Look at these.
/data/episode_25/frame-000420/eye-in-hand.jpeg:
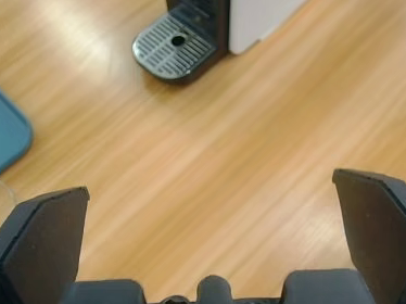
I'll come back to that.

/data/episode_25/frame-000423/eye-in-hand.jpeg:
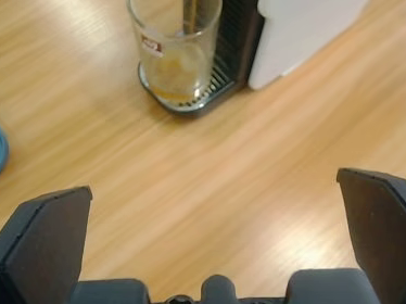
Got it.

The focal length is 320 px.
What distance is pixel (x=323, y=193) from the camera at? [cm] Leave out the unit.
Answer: 31.7
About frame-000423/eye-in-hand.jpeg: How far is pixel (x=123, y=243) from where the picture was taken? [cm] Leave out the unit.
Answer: 28.5
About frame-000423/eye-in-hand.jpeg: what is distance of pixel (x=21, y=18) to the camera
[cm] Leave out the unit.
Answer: 39.2
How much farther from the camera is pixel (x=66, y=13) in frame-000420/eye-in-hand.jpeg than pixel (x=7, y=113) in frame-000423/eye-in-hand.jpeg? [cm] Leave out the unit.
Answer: 13.1
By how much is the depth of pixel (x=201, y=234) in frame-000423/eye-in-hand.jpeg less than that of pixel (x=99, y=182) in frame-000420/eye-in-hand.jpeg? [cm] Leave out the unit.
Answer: 5.7
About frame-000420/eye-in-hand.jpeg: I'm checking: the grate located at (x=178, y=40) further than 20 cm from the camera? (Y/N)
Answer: Y
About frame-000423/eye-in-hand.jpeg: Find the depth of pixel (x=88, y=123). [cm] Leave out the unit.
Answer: 33.9
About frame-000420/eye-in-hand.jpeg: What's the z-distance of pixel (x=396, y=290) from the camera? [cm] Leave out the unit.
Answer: 8.0
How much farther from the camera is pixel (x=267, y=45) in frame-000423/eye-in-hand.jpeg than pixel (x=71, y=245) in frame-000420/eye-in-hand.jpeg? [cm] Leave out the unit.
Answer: 19.8
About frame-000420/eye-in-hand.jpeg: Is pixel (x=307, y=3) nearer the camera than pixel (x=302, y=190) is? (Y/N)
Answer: N
